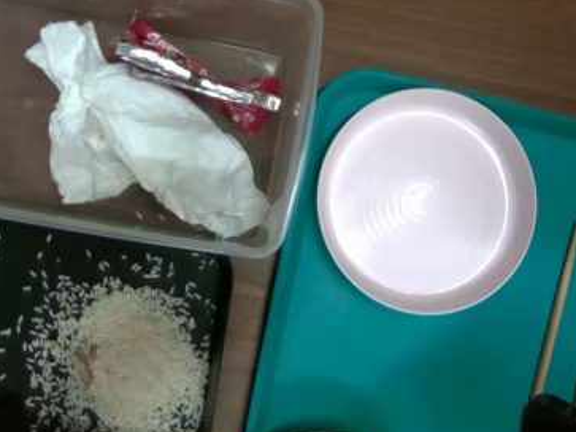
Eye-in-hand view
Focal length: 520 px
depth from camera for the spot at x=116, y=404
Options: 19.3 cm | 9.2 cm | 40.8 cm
40.8 cm
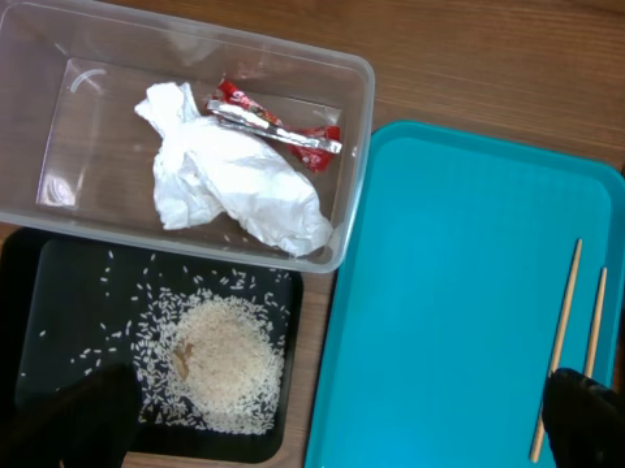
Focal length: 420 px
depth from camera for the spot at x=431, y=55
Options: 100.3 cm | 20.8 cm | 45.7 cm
45.7 cm
